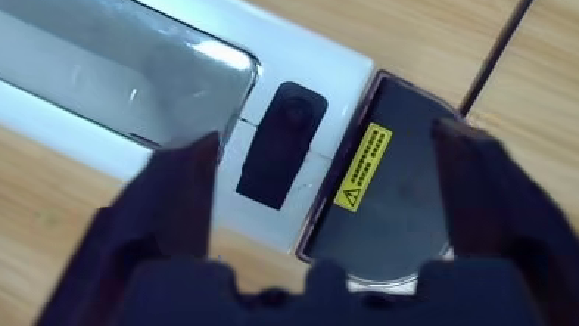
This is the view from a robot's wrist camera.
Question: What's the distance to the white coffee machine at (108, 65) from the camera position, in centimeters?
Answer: 16.9 cm.

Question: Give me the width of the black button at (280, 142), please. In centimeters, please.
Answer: 2.1 cm.

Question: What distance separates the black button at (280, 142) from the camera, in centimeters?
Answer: 16.7 cm.

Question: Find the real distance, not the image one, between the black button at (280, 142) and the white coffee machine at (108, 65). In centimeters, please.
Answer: 7.3 cm.

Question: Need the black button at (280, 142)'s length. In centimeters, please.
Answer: 4.8 cm.

